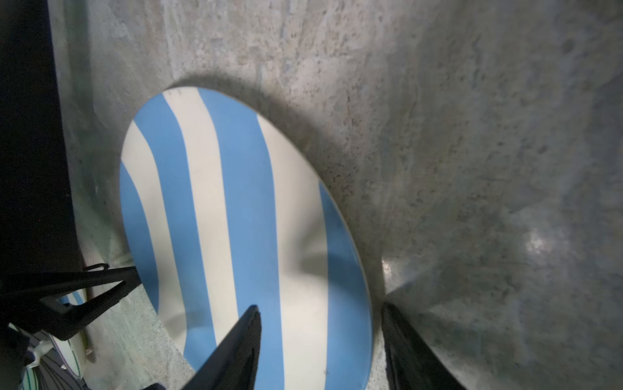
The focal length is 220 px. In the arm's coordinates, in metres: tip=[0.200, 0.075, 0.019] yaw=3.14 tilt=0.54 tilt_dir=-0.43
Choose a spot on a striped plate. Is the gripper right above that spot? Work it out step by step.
Striped plate: at (237, 230)
Spot straight below the gripper: (327, 302)
Gap right in the image: about -0.055 m
Gap up in the image: about 0.023 m
Image right, in the arm's axes = (cos(yaw), sin(yaw)) = (cos(3.14), sin(3.14)) = (-1.000, 0.002)
Image up, in the arm's axes = (-sin(yaw), cos(yaw)) = (-0.002, -1.000)
Move = gap right * image right + gap up * image up = -0.055 * (-1.000, 0.002) + 0.023 * (-0.002, -1.000) = (0.055, -0.023) m
Goal = tip + move = (0.200, 0.075) + (0.055, -0.023) = (0.255, 0.052) m
Distance to move = sqrt(0.055^2 + (-0.023)^2) = 0.060 m
Lined up (within 0.02 m)? 0.060 >= 0.02, so no
